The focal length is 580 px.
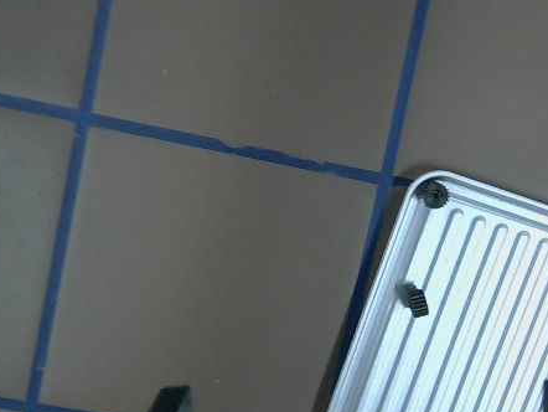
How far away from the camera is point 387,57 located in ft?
1.463

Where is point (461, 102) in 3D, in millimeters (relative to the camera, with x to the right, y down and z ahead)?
(150, -83, 450)

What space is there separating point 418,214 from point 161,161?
0.209 metres

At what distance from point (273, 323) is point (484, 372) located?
7.26 inches

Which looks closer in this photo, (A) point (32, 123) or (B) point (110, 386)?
(A) point (32, 123)

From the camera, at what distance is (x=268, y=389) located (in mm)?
487

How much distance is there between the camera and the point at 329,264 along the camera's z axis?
47.1 centimetres

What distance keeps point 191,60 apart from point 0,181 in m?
0.175

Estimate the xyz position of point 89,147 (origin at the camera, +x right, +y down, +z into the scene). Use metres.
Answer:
(-0.142, -0.046, 0.458)

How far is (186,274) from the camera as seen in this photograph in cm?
47.3

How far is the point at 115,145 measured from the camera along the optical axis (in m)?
0.458

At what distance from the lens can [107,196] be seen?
46.4 centimetres

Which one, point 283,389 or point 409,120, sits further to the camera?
point 283,389

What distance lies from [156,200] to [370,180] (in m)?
0.170

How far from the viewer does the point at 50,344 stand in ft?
1.582

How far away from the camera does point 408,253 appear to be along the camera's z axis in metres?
0.467

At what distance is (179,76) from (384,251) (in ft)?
0.694

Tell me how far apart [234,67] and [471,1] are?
0.193 m

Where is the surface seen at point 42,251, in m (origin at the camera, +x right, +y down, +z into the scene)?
(-0.181, 0.035, 0.471)

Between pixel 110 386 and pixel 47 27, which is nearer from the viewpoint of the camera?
pixel 47 27

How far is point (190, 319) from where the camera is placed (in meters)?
0.479
